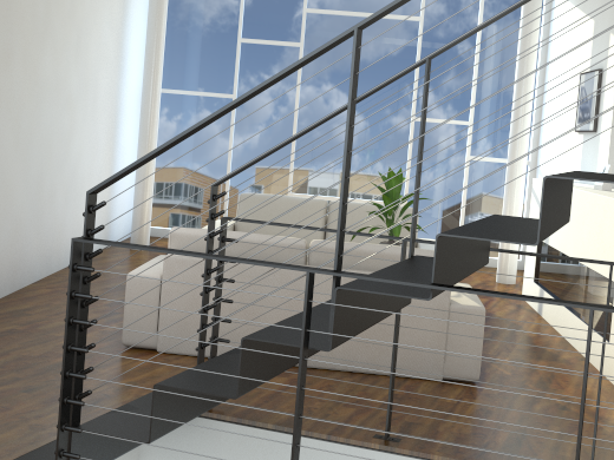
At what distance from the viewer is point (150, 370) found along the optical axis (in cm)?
438

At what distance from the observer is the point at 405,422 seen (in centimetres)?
395

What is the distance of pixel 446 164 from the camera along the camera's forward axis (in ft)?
29.7

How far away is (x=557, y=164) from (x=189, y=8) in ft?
11.2

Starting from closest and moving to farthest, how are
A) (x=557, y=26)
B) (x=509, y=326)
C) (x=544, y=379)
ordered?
(x=544, y=379) < (x=509, y=326) < (x=557, y=26)

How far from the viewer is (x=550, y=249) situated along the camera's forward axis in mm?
6645

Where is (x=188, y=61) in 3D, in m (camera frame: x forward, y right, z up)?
(9.06, -1.04, 1.47)

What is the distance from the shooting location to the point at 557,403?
175 inches

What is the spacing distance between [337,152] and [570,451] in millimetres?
5535

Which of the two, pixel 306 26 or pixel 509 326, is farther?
pixel 306 26

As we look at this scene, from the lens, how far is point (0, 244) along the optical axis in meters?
5.58

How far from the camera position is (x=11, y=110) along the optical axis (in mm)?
5531

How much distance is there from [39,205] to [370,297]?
367 centimetres

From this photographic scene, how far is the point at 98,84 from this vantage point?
290 inches

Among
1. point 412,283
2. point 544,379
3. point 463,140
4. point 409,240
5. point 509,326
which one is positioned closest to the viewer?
point 412,283

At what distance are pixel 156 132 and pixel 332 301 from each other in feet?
18.5

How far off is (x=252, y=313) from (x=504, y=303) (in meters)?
2.87

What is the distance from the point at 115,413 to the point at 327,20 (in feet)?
20.8

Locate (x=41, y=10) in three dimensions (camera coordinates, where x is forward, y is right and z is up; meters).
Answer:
(5.88, -1.52, 1.26)

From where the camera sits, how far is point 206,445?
3.85m

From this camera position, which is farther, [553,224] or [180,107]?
[180,107]

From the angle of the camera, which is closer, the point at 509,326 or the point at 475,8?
the point at 509,326

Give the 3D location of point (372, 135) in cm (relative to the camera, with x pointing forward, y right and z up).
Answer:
(905, 57, 82)
